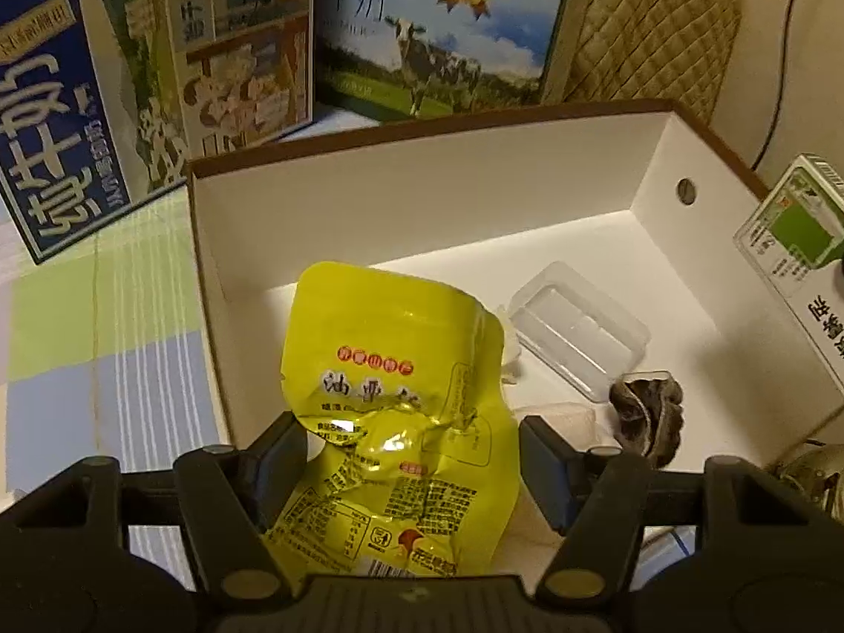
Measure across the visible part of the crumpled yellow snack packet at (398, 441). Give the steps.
Actual size ~ 7.8 cm
Edge pixels: (388, 565), (412, 277)
Size in pixels = sqrt((412 - 388)**2 + (565 - 277)**2) = 289 px
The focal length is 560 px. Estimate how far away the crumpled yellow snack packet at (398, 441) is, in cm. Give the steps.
Distance = focal length * actual size / size in pixels = 560 * 7.8 / 289 = 15.1 cm
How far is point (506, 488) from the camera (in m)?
0.14
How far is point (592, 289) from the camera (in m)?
0.40
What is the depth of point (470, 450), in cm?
14.4
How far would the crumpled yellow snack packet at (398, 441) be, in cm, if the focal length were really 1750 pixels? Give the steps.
Distance = focal length * actual size / size in pixels = 1750 * 7.8 / 289 = 47.2 cm
